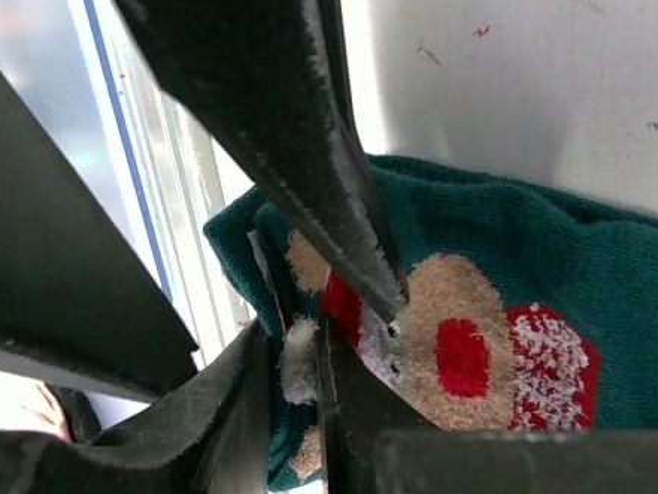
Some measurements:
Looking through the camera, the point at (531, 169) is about 4.5 inches away.
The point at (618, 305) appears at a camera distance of 3.7 inches.
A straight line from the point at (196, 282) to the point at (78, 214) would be 6.8 inches long.
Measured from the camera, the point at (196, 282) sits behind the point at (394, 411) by 7.2 inches.
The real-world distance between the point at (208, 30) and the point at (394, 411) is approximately 2.3 inches.
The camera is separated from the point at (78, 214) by 3.9 inches.
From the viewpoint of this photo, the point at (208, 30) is 1.9 inches away.
